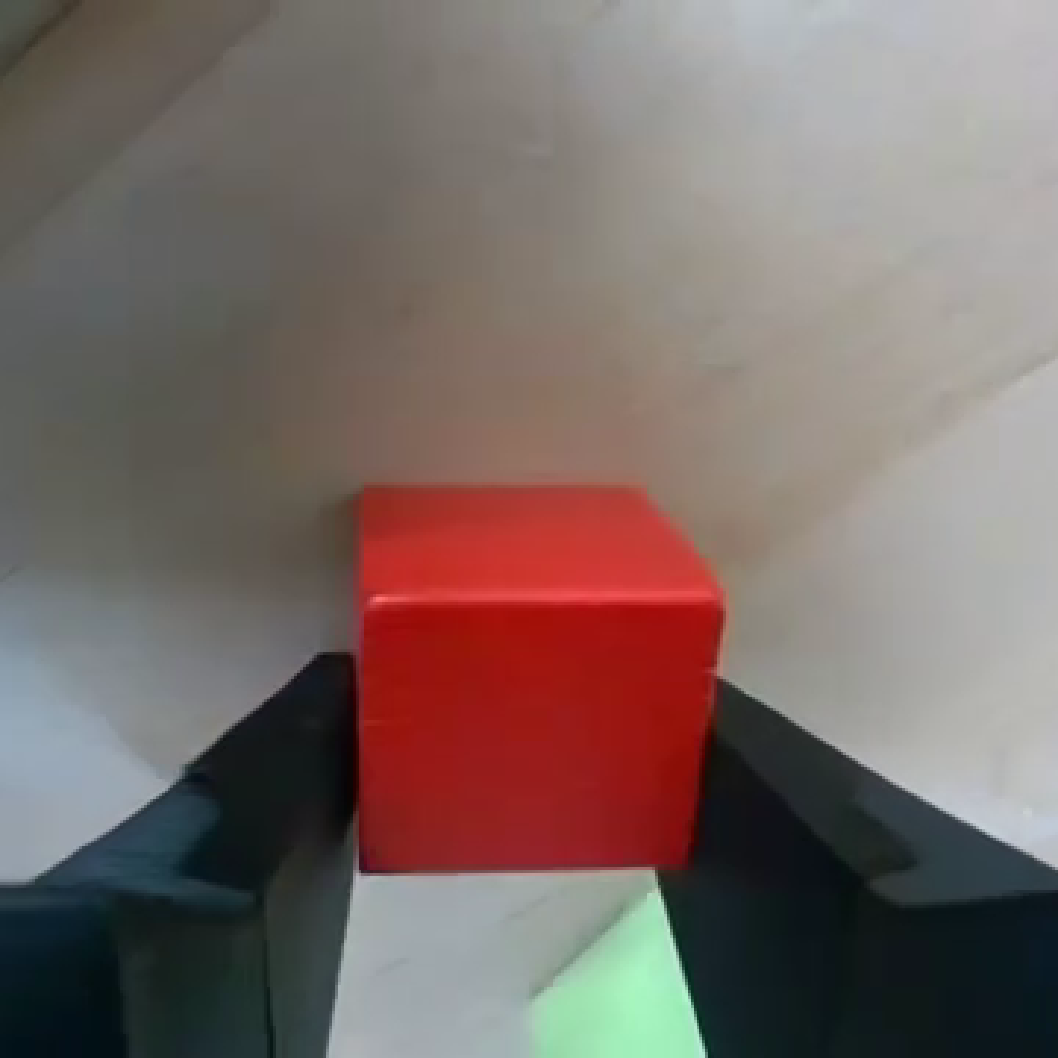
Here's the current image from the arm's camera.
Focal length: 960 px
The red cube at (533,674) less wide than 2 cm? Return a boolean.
false
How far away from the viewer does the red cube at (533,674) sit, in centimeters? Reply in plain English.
The camera's distance to the red cube at (533,674) comes out to 8.0 cm.
